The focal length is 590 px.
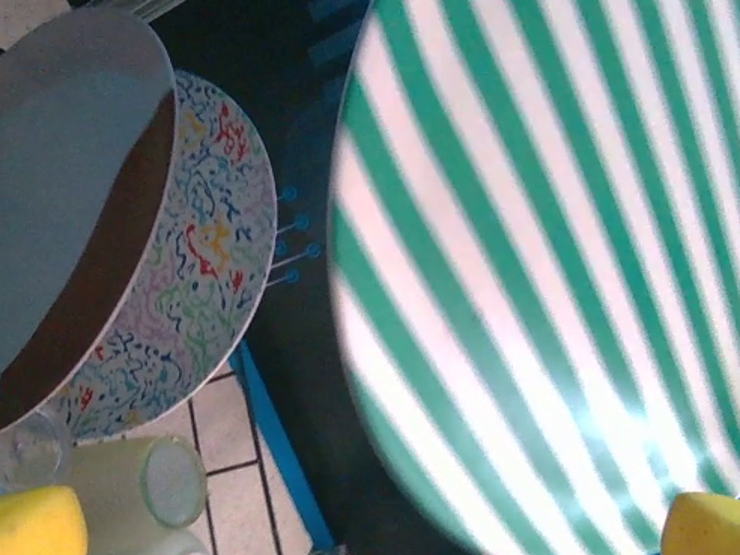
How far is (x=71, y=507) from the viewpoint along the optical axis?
90 millimetres

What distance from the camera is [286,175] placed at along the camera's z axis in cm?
70.2

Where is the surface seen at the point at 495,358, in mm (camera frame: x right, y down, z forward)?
(36, 23, 166)

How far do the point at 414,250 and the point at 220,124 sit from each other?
0.274 m

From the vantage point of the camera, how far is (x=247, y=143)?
37.0cm

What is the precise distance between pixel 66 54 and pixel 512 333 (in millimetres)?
314

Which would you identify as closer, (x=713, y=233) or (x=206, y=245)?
(x=713, y=233)

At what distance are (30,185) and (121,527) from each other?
0.203 meters

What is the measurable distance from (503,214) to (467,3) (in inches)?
2.09

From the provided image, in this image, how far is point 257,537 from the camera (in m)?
0.625

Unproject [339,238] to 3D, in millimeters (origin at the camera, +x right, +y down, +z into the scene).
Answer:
(-7, -9, 139)

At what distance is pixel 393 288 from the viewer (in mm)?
147

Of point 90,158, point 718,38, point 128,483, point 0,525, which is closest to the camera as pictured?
point 0,525

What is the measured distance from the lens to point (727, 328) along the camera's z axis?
21.6 cm

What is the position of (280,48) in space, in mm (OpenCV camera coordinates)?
(-102, -259, 674)

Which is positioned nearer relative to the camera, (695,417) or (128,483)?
(695,417)

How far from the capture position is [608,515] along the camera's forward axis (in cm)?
19.9

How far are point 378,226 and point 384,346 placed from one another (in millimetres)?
30

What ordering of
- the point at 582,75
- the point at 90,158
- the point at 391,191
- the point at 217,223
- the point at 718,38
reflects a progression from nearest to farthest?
the point at 391,191
the point at 582,75
the point at 718,38
the point at 90,158
the point at 217,223

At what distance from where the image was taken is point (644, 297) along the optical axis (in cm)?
19.2

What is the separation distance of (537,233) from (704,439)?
121mm

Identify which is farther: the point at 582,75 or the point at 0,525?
the point at 582,75

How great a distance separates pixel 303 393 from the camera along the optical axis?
2.477ft
